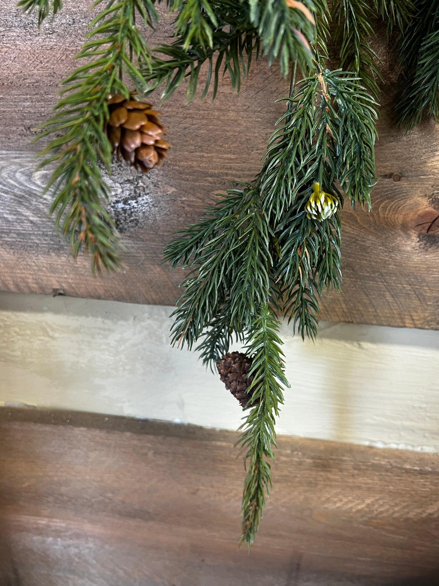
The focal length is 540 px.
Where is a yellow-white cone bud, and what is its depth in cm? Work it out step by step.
Position in the image: (320, 204)
Opposite edges: (319, 183), (322, 221)
Apparent span = √((322 − 319)² + (221 − 183)²) = 38 px
Physical span ≈ 2.0 cm
Distance = focal length × physical span / apparent span = 540 × 2.0 / 38 = 28.4 cm
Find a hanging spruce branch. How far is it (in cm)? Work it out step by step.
Position in the image: (277, 249)
Opposite edges: (245, 538), (329, 74)
Apparent span = √((329 − 245)² + (538 − 74)²) = 472 px
Physical span ≈ 26.5 cm
Distance = focal length × physical span / apparent span = 540 × 26.5 / 472 = 30.3 cm
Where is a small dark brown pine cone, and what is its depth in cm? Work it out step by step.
Position in the image: (135, 132)
Opposite edges: (115, 95), (154, 166)
Apparent span = √((154 − 115)² + (166 − 95)²) = 81 px
Physical span ≈ 3.6 cm
Distance = focal length × physical span / apparent span = 540 × 3.6 / 81 = 24.0 cm
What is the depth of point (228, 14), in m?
0.26
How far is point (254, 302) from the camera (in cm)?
30.3
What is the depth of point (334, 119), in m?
0.28
